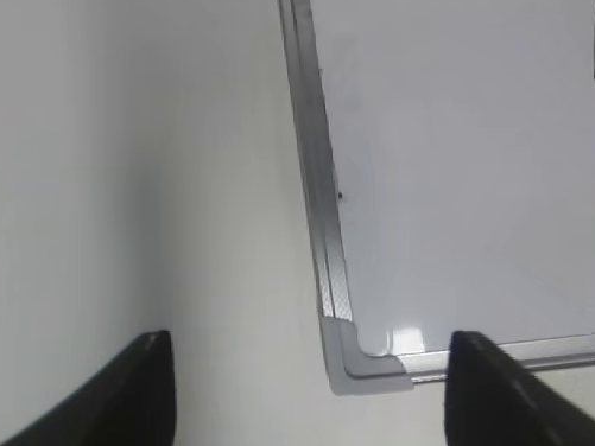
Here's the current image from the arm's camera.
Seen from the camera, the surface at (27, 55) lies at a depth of 37.3 centimeters.
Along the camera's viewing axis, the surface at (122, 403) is 9.1 centimeters out.
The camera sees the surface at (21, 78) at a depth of 37.2 centimeters.
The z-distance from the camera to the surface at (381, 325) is 35.6 centimeters.
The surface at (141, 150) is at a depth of 36.9 centimeters.
